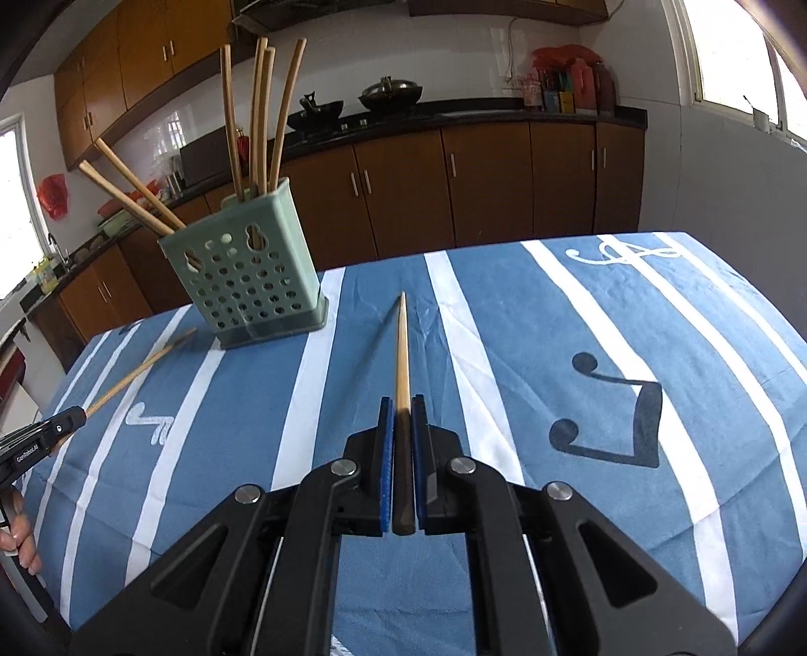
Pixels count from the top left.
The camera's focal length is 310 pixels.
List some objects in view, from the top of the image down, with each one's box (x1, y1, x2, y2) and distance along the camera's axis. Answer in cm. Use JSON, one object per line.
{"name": "brown wooden cabinet", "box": [442, 122, 533, 247], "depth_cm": 122.6}
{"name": "brown wooden cabinet", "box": [594, 123, 644, 234], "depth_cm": 110.3}
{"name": "brown wooden cabinet", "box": [530, 123, 596, 239], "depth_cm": 116.3}
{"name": "brown wooden cabinet", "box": [354, 130, 454, 258], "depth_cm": 124.5}
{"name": "brown wooden cabinet", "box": [281, 146, 377, 270], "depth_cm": 124.8}
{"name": "green plastic utensil holder", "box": [159, 178, 328, 348], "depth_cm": 24.9}

